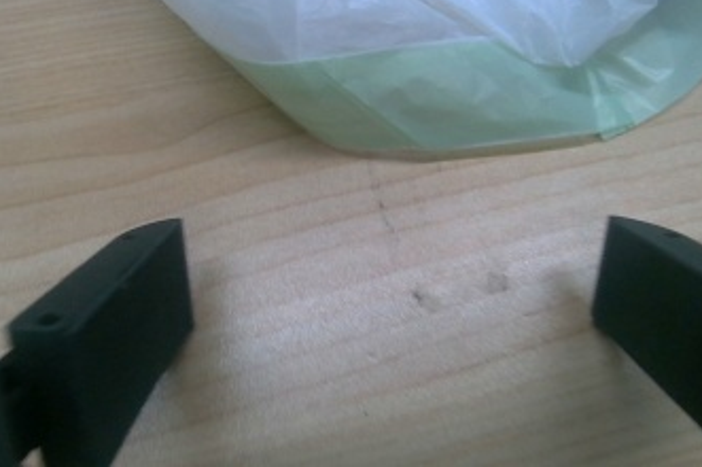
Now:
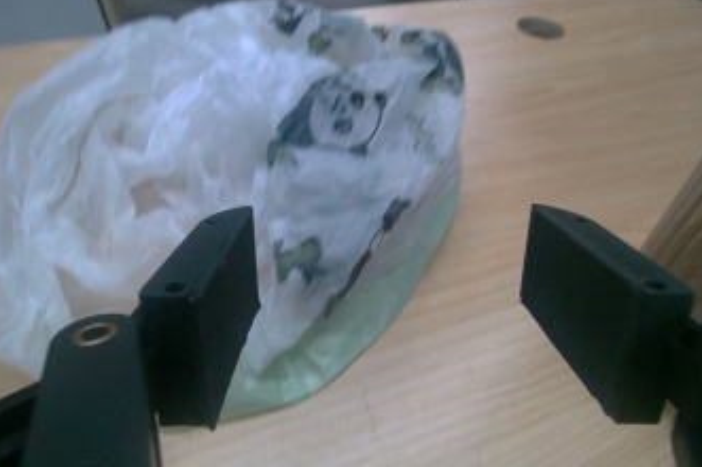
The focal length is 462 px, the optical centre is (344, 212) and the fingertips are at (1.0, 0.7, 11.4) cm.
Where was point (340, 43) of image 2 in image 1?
out of view
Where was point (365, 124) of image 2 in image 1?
out of view
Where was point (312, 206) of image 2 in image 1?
out of view
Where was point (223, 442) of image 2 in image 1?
[501, 179]
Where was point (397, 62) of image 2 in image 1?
out of view
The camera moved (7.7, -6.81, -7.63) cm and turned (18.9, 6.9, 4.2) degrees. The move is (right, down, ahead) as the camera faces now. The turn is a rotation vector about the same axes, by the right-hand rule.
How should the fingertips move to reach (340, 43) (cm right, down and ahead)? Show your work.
Same point in image 1: out of view, so can't triangulate
Depth ≈ 31.0 cm
Right of the camera = (x - centre x) * depth / focal length = (340 - 344) * 31.0 / 462 = -0.3 cm
Down from the camera = (y - centre y) * depth / focal length = (43 - 212) * 31.0 / 462 = -11.3 cm
From the fingertips = (right, down, depth) - fingertips = (-0.3, -11.3, 31.0) - (1.0, 0.7, 11.4) = (-1.3, -12.0, 19.6) cm
Is that point where the fingertips would close? no
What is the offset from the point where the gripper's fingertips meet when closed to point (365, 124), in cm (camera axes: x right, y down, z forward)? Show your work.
Same point in image 1: out of view, so can't triangulate
Depth ≈ 22.8 cm
Right of the camera = (x - centre x) * depth / focal length = (365 - 344) * 22.8 / 462 = 1.0 cm
Down from the camera = (y - centre y) * depth / focal length = (124 - 212) * 22.8 / 462 = -4.3 cm
From the fingertips = (right, down, depth) - fingertips = (1.0, -4.3, 22.8) - (1.0, 0.7, 11.4) = (0.0, -5.0, 11.4) cm
Is that point where the fingertips would close? no
